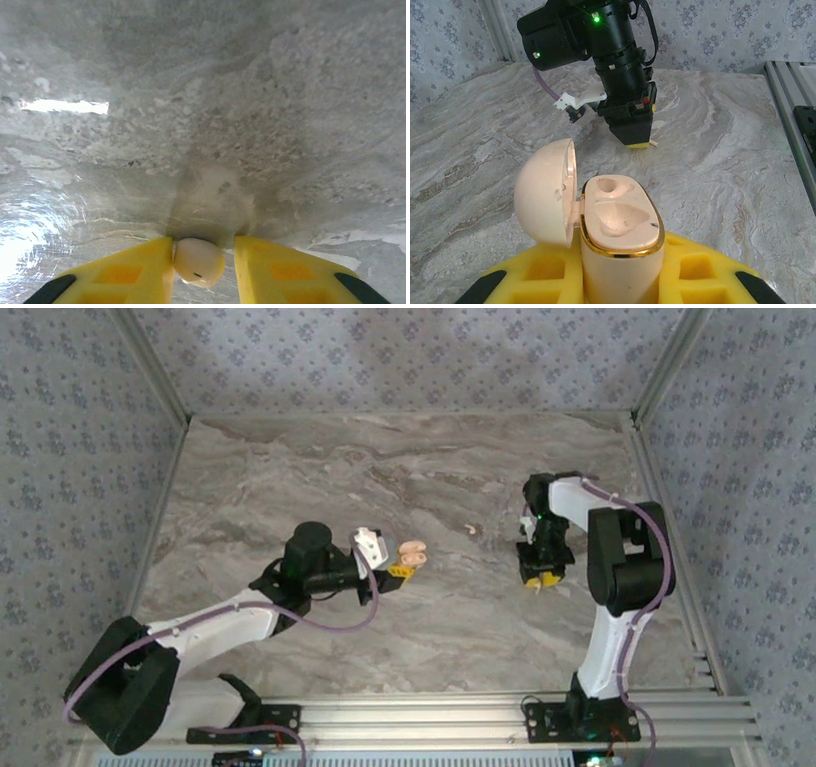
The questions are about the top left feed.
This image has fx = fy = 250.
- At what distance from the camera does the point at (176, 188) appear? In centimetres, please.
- about 7.3 centimetres
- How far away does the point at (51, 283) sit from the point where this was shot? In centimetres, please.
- about 6.1 centimetres
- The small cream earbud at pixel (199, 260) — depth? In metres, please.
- about 0.085 metres
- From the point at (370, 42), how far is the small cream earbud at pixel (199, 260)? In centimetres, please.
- about 7.6 centimetres
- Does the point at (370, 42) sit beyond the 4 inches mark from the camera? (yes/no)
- no
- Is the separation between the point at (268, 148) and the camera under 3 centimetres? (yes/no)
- no
